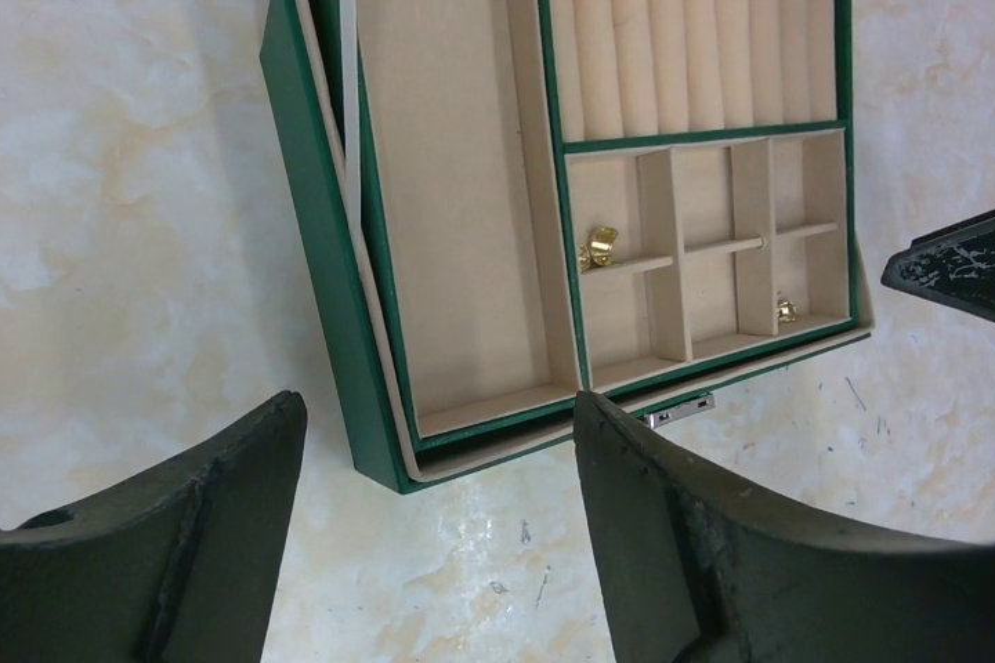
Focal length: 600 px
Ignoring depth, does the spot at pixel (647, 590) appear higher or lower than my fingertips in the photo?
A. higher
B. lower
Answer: B
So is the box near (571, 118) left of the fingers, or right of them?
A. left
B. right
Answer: B
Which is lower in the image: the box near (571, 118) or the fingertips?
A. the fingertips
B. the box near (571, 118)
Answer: A
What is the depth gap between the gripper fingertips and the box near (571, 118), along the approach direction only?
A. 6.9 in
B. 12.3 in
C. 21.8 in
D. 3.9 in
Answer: D
